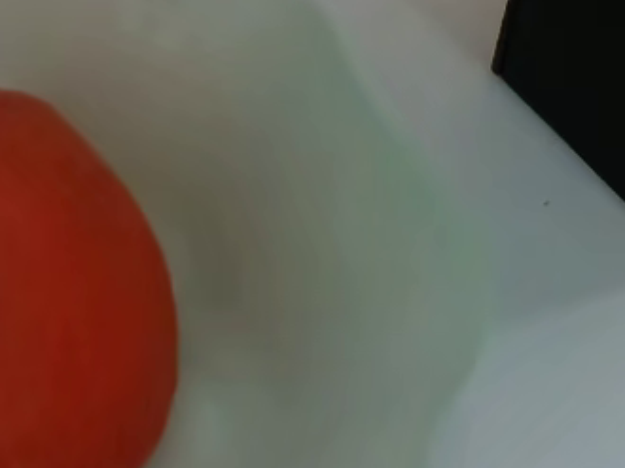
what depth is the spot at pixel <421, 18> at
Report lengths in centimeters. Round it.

Maybe 31 cm.

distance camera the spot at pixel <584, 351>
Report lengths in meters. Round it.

The camera is 0.26 m from the spot at pixel <584, 351>.

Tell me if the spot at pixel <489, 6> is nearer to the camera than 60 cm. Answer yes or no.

Yes.

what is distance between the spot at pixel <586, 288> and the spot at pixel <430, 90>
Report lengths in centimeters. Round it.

~7 cm

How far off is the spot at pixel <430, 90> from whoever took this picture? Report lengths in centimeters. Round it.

Somewhere near 30 cm.

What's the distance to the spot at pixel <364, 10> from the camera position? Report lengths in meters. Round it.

It's about 0.32 m away.

